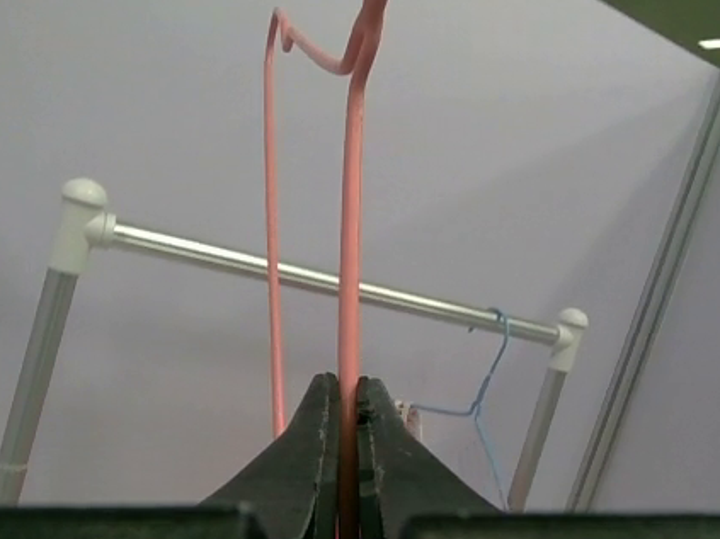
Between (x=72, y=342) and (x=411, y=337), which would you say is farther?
(x=411, y=337)

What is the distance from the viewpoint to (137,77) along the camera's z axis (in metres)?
0.654

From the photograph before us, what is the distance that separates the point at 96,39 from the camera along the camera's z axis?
2.072 ft

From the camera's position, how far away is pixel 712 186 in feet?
3.340

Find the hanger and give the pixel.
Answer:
(351, 204)

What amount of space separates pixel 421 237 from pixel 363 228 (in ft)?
0.272

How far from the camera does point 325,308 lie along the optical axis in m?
0.788

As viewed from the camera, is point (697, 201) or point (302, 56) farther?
point (697, 201)

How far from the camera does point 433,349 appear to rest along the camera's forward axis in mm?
873

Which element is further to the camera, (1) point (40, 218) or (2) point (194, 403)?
(2) point (194, 403)

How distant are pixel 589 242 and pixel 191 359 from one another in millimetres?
590

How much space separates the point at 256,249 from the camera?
2.441 feet

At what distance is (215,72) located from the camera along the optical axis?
2.254 feet

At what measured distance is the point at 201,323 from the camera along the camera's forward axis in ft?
2.366

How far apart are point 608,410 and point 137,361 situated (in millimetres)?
743

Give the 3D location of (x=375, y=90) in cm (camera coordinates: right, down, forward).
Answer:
(1.7, -20.2, 76.6)

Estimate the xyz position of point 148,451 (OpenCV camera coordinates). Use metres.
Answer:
(-0.234, 0.202, 0.723)

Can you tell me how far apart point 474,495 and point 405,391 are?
0.799 metres
